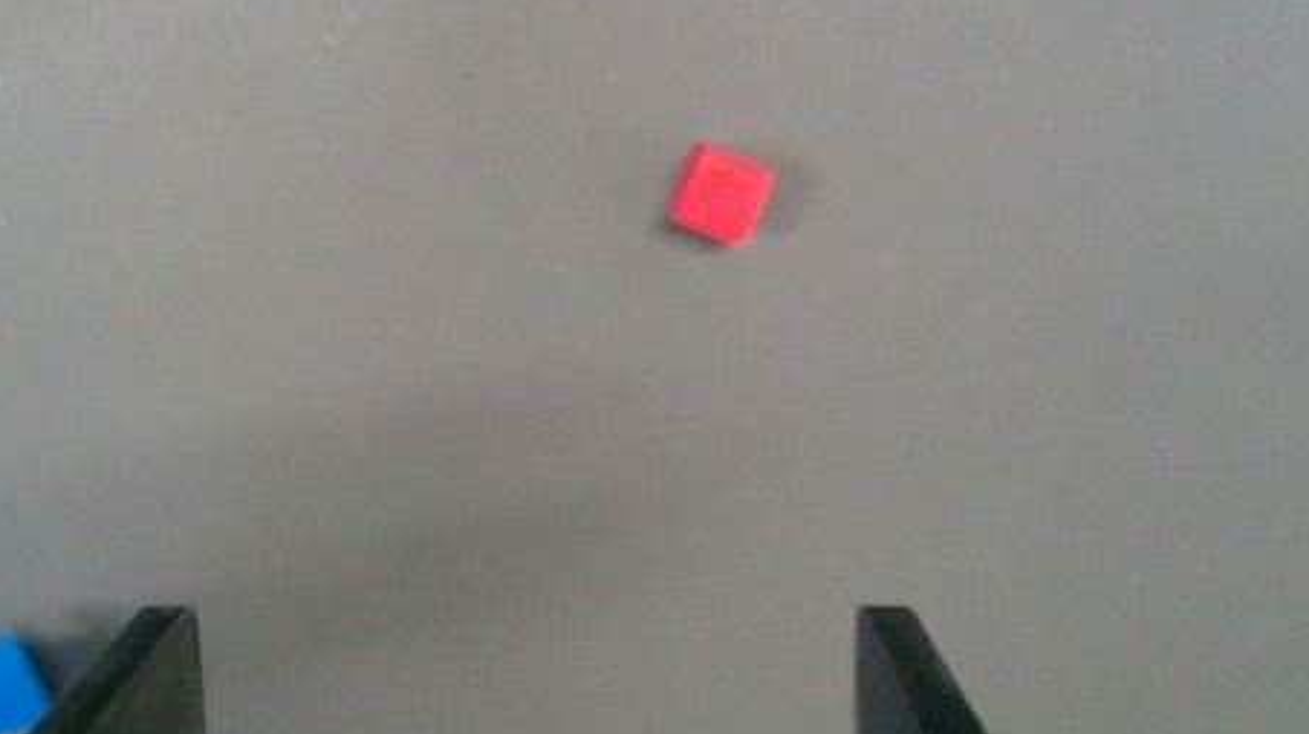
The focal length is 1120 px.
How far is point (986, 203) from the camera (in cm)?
55.6
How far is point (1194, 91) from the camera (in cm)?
54.1
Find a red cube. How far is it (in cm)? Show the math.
Pixel: (723, 192)
Edges: (705, 236), (738, 153)
Size in pixels = sqrt((738 - 705)**2 + (236 - 153)**2) = 89 px
Real size ~ 4.3 cm
Distance = focal length * real size / size in pixels = 1120 * 4.3 / 89 = 54.1 cm
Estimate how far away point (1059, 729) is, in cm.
60.6
